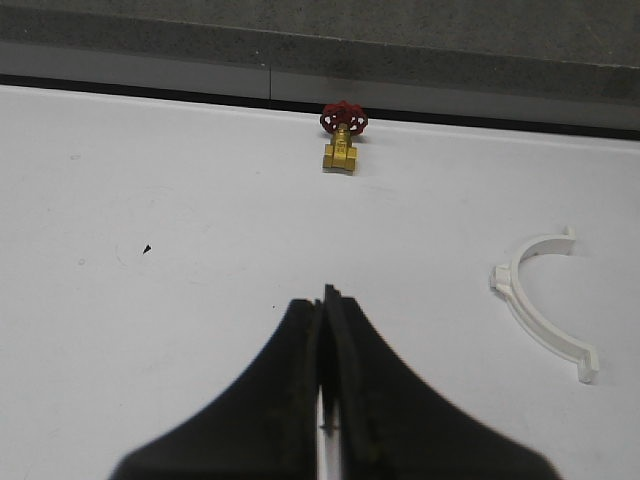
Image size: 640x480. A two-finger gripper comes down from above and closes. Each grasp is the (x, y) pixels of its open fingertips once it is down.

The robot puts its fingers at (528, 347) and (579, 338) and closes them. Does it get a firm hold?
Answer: No

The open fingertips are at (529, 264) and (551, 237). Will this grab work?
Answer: No

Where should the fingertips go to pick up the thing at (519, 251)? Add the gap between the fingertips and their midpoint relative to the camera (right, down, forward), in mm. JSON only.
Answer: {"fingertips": [[476, 276], [526, 287]], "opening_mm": 42, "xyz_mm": [155, 55, 423]}

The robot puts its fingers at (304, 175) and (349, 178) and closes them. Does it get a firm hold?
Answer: No

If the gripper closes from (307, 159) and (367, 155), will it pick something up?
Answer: Yes

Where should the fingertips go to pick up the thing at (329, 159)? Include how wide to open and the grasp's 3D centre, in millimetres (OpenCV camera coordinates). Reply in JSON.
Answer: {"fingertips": [[317, 153], [360, 155]], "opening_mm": 46, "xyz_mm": [20, -68, 524]}

